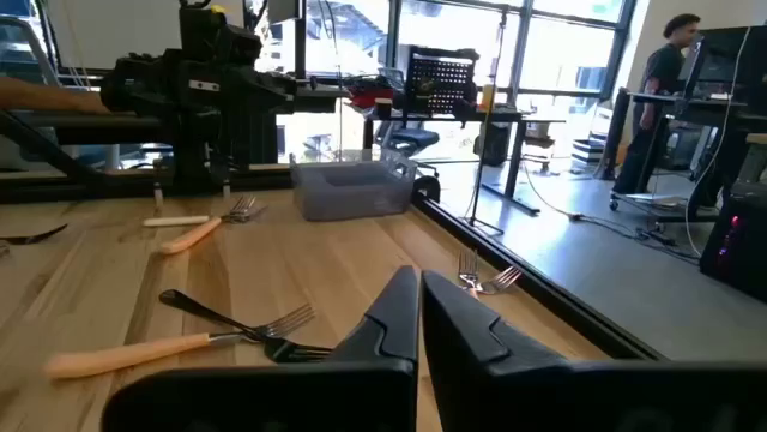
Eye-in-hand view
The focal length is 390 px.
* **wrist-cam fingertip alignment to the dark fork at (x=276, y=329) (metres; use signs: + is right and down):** -0.117, 0.168
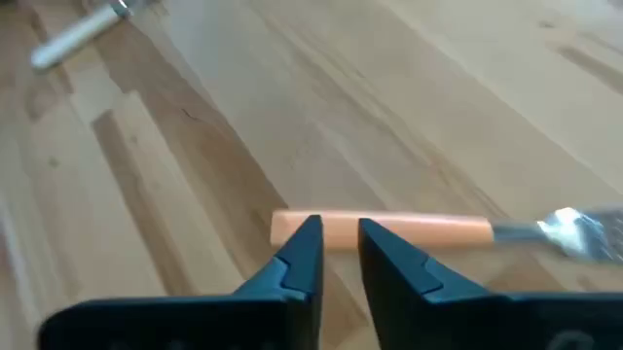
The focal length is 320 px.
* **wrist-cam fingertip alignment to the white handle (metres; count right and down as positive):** -0.242, -0.059
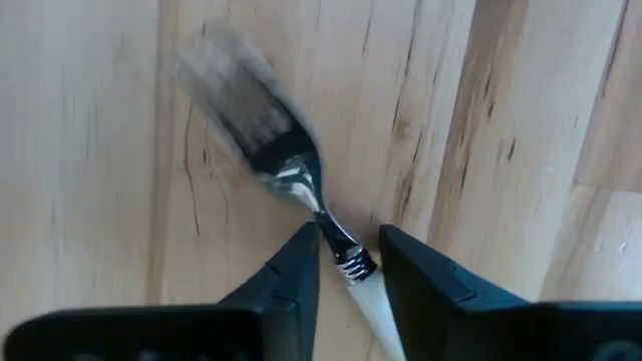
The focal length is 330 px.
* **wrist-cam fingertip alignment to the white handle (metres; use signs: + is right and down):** 0.001, 0.007
